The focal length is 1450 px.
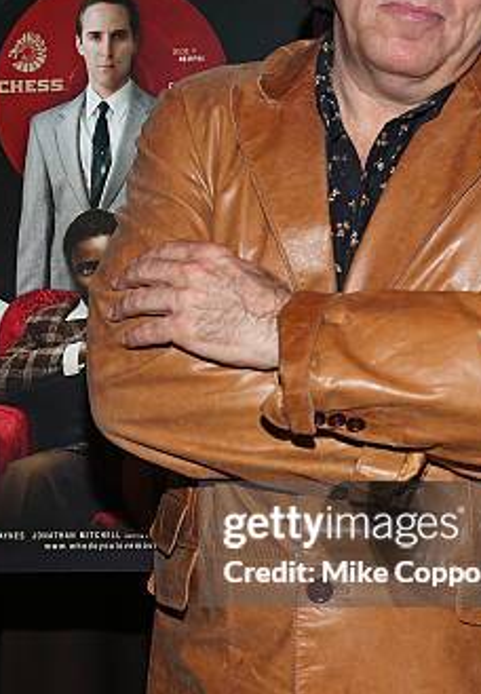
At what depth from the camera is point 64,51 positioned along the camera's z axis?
2071 mm

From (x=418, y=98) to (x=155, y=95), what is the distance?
661mm

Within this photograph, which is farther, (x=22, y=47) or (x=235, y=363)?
(x=22, y=47)

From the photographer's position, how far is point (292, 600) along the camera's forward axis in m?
1.38

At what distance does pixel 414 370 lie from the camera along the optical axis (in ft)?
4.15

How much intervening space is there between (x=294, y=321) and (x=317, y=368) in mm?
49

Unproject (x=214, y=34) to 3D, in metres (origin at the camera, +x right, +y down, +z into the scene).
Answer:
(-0.04, -0.44, 2.05)

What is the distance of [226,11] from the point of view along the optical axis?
2.04m

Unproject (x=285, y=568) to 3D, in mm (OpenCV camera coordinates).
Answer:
(44, 215, 1402)

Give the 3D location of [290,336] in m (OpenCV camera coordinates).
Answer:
(0.04, -0.01, 1.30)

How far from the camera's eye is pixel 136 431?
1.39m

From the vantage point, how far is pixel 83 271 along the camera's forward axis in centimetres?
206

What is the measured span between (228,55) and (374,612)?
953 mm

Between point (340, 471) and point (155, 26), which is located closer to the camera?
point (340, 471)

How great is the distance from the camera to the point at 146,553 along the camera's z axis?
2.06 metres

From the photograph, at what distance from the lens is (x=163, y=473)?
187 centimetres

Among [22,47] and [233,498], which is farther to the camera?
[22,47]

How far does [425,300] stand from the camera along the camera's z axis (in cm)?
130

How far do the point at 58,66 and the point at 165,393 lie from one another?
33.5 inches

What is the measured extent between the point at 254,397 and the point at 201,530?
0.20 meters

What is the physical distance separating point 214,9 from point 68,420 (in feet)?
2.03
